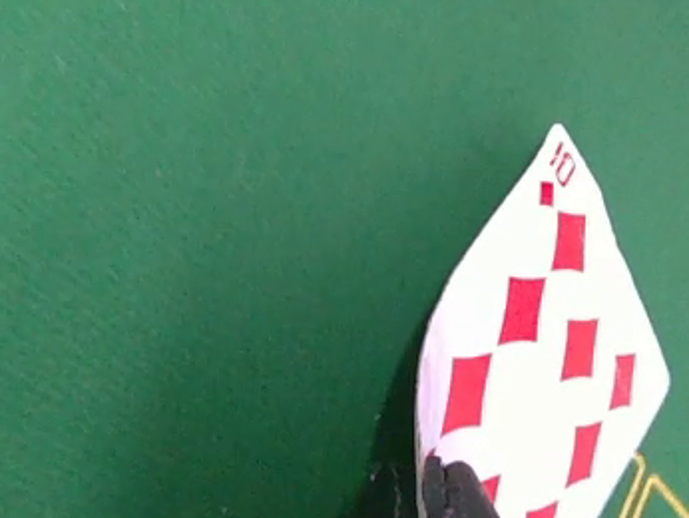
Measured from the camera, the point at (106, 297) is eighty-eight millimetres away.
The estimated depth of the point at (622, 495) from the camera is one hundred forty millimetres.
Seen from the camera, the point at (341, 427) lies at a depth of one hundred five millimetres.
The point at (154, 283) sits ninety-two millimetres from the camera.
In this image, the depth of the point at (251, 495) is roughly ninety-seven millimetres.
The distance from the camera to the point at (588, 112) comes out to one hundred forty-three millimetres.
